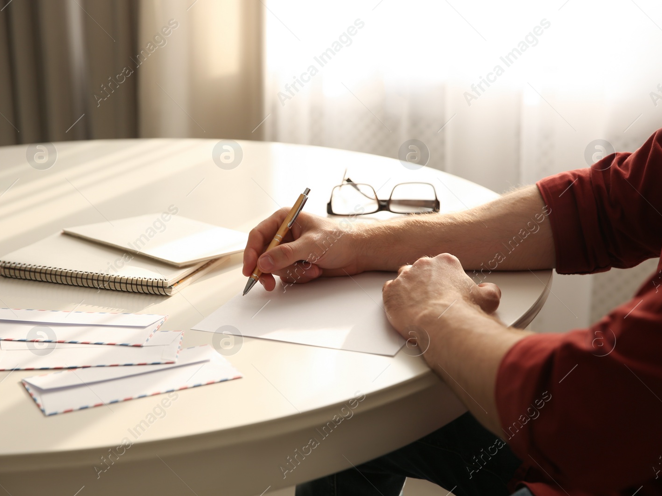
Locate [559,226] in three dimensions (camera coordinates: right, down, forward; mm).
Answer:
(365, -35, 958)

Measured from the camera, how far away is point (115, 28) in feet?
7.68

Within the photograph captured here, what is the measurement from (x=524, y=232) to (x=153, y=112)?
1.82m

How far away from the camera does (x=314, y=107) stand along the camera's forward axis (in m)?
2.25

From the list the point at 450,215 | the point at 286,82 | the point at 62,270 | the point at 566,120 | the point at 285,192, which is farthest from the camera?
the point at 286,82

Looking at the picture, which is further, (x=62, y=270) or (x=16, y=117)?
(x=16, y=117)

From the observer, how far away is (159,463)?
512mm

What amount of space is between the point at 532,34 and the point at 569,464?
1.59m

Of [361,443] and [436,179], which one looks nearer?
[361,443]

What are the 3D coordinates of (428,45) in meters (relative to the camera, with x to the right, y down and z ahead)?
(0.33, -0.68, 2.00)

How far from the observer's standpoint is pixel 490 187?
207cm

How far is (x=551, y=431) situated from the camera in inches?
22.6

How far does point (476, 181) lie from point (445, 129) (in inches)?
8.3

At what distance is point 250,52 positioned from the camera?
7.62 feet

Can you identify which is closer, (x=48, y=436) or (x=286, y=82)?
(x=48, y=436)

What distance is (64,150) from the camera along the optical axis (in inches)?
58.8

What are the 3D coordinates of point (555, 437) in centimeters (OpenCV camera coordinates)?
(21, 18, 57)

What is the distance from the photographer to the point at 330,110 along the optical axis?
86.7 inches

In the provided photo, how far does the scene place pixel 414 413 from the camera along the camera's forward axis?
62 centimetres

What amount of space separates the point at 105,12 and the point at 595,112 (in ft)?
6.04

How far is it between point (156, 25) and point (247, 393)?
204cm

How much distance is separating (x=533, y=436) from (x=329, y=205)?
2.01 feet

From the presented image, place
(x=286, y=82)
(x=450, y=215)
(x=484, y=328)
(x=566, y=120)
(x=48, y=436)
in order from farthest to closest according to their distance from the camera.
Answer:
(x=286, y=82)
(x=566, y=120)
(x=450, y=215)
(x=484, y=328)
(x=48, y=436)
